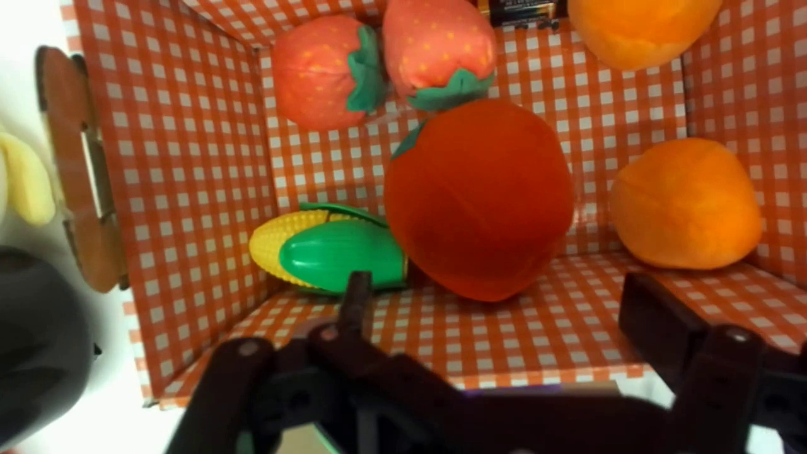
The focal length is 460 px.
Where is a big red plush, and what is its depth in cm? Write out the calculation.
Position in the image: (478, 201)
Opposite edges: (422, 270), (542, 120)
Size in pixels = √((542 − 422)² + (270 − 120)²) = 192 px
Actual size ≈ 7.6 cm
Distance = focal length × actual size / size in pixels = 460 × 7.6 / 192 = 18.2 cm
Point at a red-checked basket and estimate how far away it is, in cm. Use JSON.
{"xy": [189, 157], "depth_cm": 19.5}
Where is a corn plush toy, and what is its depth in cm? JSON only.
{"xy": [340, 252], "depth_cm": 20.9}
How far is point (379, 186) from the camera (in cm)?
24.6
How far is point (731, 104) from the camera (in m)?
0.193
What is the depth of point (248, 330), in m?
0.205
